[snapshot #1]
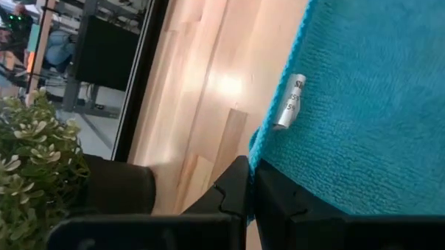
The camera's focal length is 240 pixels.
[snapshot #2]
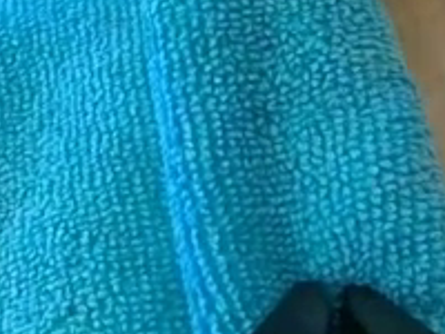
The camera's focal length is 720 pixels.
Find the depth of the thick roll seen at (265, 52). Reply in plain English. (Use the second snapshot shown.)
The camera is 4.6 inches from the thick roll seen at (265, 52).
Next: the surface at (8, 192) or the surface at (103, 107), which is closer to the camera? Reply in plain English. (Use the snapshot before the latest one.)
The nearer one is the surface at (8, 192).
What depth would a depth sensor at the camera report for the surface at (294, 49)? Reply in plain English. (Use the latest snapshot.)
Roughly 4.6 inches.
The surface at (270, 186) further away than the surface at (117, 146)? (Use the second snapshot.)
nope
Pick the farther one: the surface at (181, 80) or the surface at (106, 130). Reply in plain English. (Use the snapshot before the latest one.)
The surface at (106, 130) is more distant.
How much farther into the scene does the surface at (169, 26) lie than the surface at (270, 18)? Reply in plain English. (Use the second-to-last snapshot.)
5.1 inches more distance.
